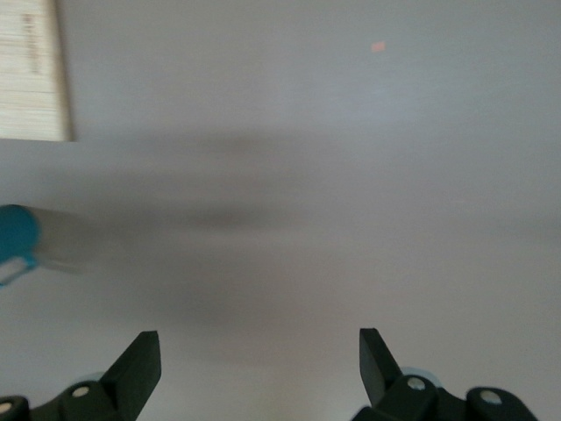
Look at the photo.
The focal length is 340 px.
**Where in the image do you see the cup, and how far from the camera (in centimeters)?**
(13, 233), 46.6 centimeters

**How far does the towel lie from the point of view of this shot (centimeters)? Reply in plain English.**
I don't see the towel anywhere in the frame.

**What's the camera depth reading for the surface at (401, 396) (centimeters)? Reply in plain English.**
About 9.8 centimeters.

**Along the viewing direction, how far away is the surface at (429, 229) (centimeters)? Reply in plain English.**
47.5 centimeters or so.

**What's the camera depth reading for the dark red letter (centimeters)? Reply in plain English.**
There isn't a dark red letter in this view.

